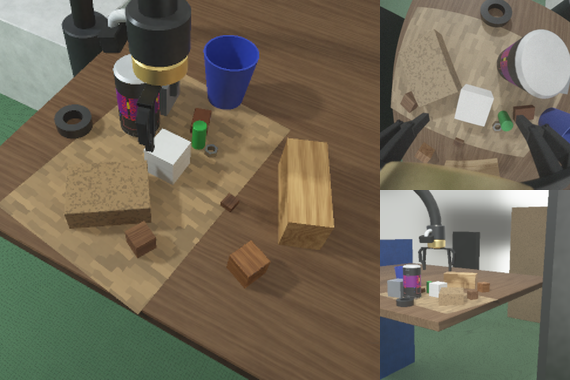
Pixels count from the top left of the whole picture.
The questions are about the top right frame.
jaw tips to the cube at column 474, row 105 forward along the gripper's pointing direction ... 50 mm
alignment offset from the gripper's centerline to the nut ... right 45 mm and down 71 mm
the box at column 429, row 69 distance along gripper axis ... 60 mm
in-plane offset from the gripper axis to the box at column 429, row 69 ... left 74 mm and up 56 mm
